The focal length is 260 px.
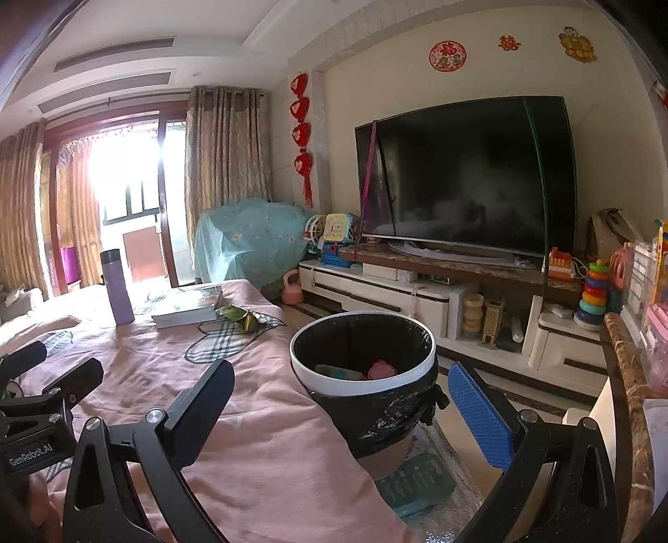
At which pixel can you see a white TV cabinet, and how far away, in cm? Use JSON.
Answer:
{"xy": [376, 293], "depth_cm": 132.8}

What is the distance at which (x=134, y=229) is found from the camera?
9.210 feet

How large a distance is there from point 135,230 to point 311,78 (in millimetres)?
3084

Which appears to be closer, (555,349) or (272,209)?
(555,349)

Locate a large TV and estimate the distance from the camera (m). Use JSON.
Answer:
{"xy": [464, 184], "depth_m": 1.032}

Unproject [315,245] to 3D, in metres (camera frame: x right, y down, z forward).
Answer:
(-0.178, -0.302, 1.858)

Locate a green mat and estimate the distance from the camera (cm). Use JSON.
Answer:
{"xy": [418, 485], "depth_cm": 31.6}

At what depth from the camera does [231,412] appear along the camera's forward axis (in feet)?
0.812

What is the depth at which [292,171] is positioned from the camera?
2278 mm

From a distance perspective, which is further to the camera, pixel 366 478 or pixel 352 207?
pixel 352 207

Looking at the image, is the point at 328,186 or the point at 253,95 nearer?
the point at 328,186

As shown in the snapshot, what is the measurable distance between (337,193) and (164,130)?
78.88 inches

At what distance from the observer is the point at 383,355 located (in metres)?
0.428

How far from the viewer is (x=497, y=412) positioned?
0.221ft

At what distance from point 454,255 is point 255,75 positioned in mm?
2561

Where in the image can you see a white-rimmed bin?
(363, 376)

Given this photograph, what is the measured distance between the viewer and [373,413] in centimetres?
25.0

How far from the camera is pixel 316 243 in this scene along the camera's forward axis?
6.056 ft

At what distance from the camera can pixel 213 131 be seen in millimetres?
2038

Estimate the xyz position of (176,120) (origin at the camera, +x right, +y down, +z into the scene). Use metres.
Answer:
(-1.696, -1.735, 1.848)

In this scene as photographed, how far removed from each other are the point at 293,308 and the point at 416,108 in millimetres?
1577
